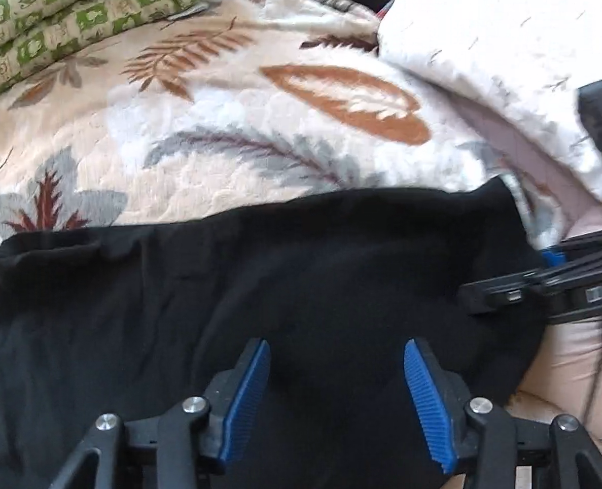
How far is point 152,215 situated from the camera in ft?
0.558

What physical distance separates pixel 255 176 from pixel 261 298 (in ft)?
0.270

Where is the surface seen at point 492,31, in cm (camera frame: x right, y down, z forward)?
(15.0, -18.1, 17.6)

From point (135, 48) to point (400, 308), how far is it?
391 millimetres

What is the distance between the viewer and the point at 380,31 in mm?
281

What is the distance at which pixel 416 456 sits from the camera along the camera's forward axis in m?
0.113

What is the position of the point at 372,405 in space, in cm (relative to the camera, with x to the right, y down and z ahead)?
(3.1, 7.3, 12.5)

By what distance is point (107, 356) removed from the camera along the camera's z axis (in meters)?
0.123

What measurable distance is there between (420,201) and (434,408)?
11.9 centimetres

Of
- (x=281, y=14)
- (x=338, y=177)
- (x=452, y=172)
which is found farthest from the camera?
(x=281, y=14)

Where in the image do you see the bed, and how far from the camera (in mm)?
(239,128), 216 mm

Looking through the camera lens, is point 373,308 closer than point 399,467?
No

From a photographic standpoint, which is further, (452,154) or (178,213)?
(452,154)

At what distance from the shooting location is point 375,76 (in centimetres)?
28.8

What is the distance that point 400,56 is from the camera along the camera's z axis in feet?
0.901

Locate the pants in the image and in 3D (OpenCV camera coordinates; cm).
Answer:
(239,301), at (-3.0, 2.7, 14.6)

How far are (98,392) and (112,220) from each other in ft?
0.329

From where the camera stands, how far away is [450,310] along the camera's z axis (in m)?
0.151

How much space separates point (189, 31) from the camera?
30.4 centimetres
